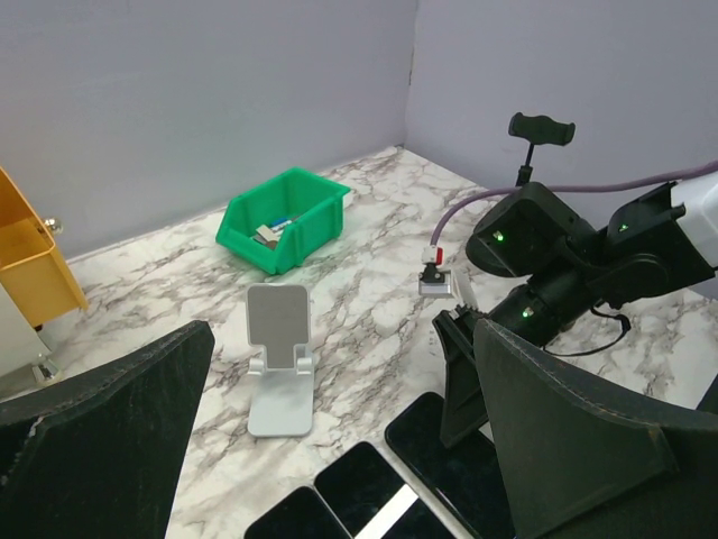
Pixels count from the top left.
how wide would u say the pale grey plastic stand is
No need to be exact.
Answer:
Close to 3 inches.
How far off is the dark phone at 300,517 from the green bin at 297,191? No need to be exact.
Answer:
Just about 20 inches.
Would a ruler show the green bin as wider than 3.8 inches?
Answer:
Yes
